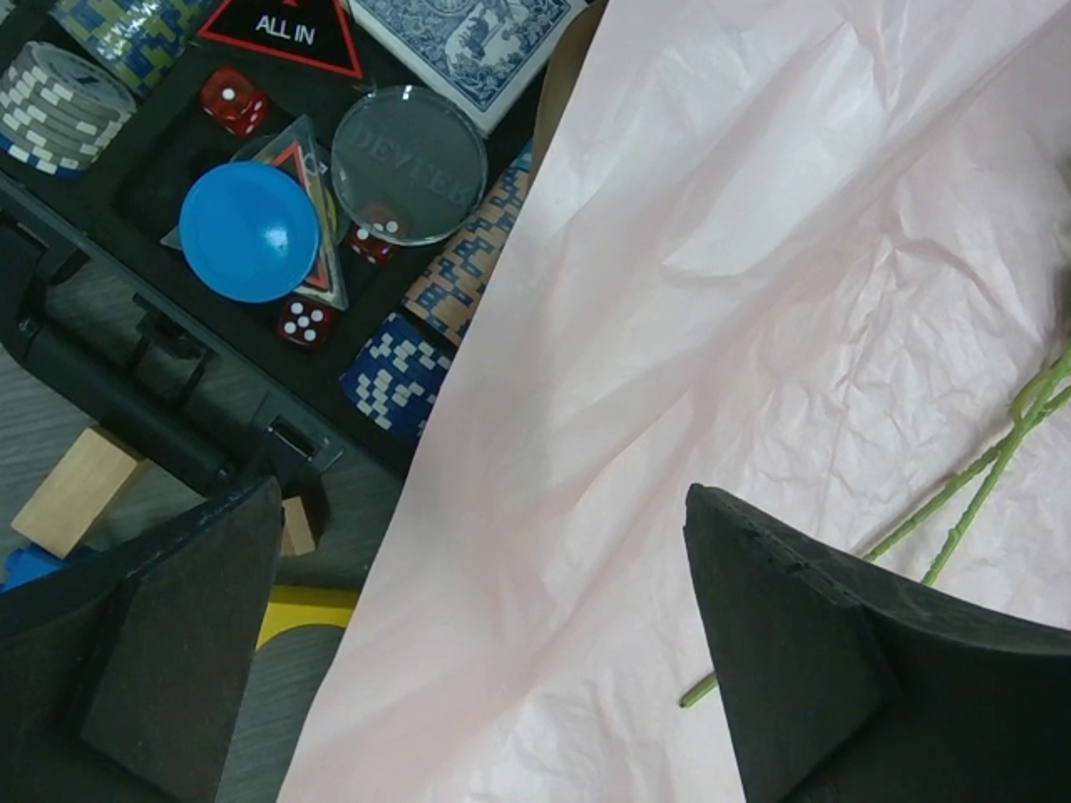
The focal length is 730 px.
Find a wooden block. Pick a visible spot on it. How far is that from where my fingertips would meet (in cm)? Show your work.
Where the fingertips would meet: pixel (477, 492), depth ≈ 14.9 cm
Wooden block: pixel (96, 469), depth ≈ 28.9 cm
Forward = object depth − fingertip depth = 28.9 − 14.9 = 14.0 cm
Right of the fingertips ≈ -15.6 cm
Down from the fingertips ≈ 0.8 cm
Total distance = √(forward² + right² + down²) = √(14.0² + (-15.6)² + 0.8²) = 21.0 cm
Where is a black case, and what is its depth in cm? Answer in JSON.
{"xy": [62, 225], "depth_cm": 25.5}
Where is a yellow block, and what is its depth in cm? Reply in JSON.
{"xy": [298, 606], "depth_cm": 30.7}
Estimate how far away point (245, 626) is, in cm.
12.7
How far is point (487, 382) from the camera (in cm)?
20.2
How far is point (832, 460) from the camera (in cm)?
36.6
